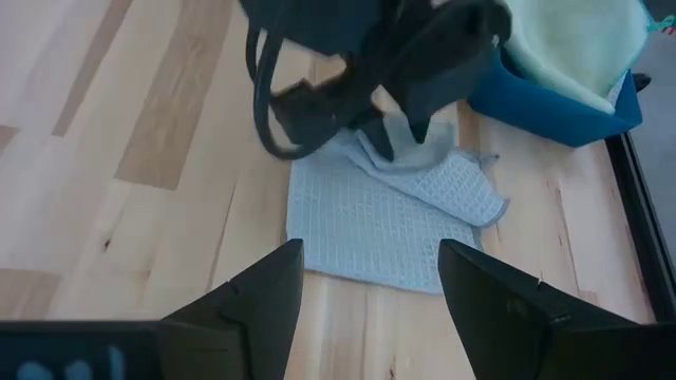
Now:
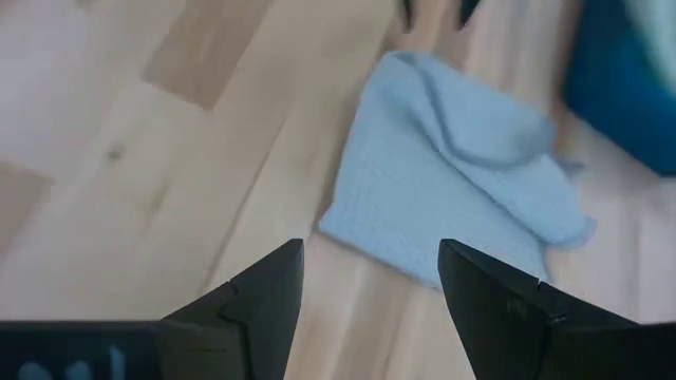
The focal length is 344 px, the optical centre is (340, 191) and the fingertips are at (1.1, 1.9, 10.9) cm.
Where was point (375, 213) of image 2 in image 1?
[327, 238]
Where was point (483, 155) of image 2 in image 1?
[407, 169]
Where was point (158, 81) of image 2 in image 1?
[130, 177]
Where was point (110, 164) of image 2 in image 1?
[103, 251]
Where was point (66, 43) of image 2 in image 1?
[49, 165]
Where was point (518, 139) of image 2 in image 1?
[434, 148]
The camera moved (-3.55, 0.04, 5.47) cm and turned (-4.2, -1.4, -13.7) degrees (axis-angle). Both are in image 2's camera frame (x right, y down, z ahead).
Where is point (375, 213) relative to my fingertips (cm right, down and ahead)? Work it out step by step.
Same point in image 1: (327, 238)
Lens distortion: small
Without the rotation = (327, 238) rotated by (4.2, 1.4, 13.7) degrees = (328, 209)
Shift in x = 328 - 375 = -47 px
Pixels from centre = 328 - 340 = -12 px
Depth = (focal length · move right - pixels from centre · move ahead) / shift = (344 · (-3.55) - (-12) · 5.47) / (-47) = (-1221.2 - (-65.64)) / (-47) = -1155.56 / (-47) = 24.6 cm
Right of the camera = (x - centre x) · depth / focal length = (375 - 340) · 24.6 / 344 = 2.5 cm
Down from the camera = (y - centre y) · depth / focal length = (213 - 191) · 24.6 / 344 = 1.6 cm
From the fingertips = (right, down, depth) - fingertips = (2.5, 1.6, 24.6) - (1.1, 1.9, 10.9) = (1.4, -0.3, 13.7) cm
Between the fingers? no
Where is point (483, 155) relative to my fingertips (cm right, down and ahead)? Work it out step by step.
Same point in image 1: (407, 169)
Lens distortion: small
Without the rotation = (407, 169) rotated by (4.2, 1.4, 13.7) degrees = (422, 161)
Shift in x = 422 - 483 = -61 px
Pixels from centre = 422 - 340 = 82 px
Depth = (focal length · move right - pixels from centre · move ahead) / shift = (344 · (-3.55) - 82 · 5.47) / (-61) = (-1221.2 - 448.54) / (-61) = -1669.74 / (-61) = 27.4 cm
Right of the camera = (x - centre x) · depth / focal length = (483 - 340) · 27.4 / 344 = 11.4 cm
Down from the camera = (y - centre y) · depth / focal length = (155 - 191) · 27.4 / 344 = -2.9 cm
From the fingertips = (right, down, depth) - fingertips = (11.4, -2.9, 27.4) - (1.1, 1.9, 10.9) = (10.3, -4.8, 16.5) cm
Between the fingers? no
